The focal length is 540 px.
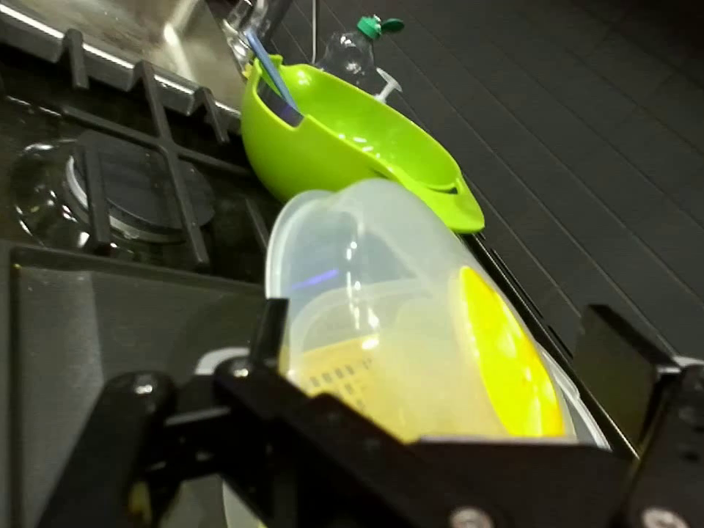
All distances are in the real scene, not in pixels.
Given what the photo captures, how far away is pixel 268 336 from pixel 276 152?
0.267 m

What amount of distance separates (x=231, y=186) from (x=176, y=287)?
0.452 ft

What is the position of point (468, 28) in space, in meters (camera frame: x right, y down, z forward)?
(0.168, -0.339, 0.778)

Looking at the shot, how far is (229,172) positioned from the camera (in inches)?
16.53

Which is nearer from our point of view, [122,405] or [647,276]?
[122,405]

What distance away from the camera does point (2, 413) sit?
0.661 ft

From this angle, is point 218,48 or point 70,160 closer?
point 70,160

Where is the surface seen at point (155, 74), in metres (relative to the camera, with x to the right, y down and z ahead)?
(-0.174, -0.168, 0.472)

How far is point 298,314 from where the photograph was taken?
0.204 metres

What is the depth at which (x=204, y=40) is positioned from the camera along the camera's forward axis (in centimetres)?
104.1

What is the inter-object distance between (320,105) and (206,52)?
0.644 metres

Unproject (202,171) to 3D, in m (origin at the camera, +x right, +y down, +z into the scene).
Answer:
(-0.115, -0.071, 0.412)

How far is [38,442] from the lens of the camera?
0.679 feet

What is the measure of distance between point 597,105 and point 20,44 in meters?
0.571

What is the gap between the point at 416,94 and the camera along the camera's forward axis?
82.6 cm

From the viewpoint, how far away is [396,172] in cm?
35.3

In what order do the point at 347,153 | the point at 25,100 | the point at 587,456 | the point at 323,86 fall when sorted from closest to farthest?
1. the point at 587,456
2. the point at 347,153
3. the point at 25,100
4. the point at 323,86

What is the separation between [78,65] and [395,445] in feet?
1.412

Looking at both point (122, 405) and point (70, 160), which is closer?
point (122, 405)

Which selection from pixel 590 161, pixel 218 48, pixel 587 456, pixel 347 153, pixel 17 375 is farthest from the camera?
pixel 218 48

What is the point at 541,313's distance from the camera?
2.008 ft

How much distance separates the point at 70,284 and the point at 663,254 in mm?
525

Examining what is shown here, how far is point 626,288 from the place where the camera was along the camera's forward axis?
556 mm
